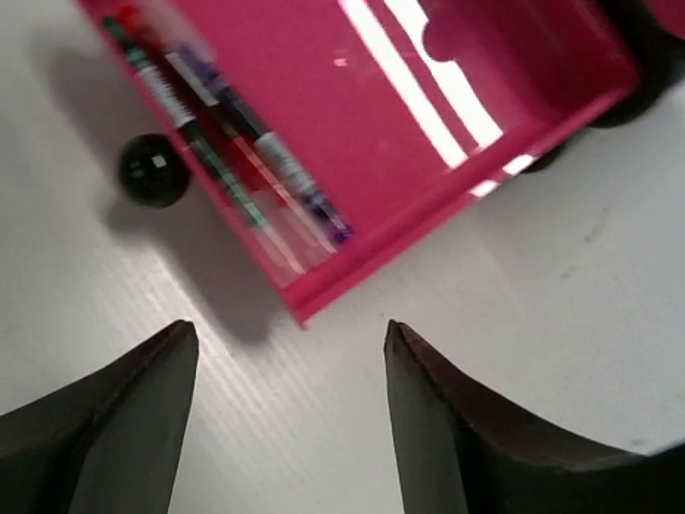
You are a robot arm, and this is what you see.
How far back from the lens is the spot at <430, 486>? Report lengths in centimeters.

About 9.6cm from the camera.

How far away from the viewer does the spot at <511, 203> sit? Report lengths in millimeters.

351mm or so.

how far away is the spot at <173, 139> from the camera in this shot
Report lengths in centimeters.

It's about 21.9cm away.

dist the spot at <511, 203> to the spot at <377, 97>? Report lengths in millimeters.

Estimated: 125mm.

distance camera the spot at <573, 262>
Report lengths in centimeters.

Around 35.7cm.

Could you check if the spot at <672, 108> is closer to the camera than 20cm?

No

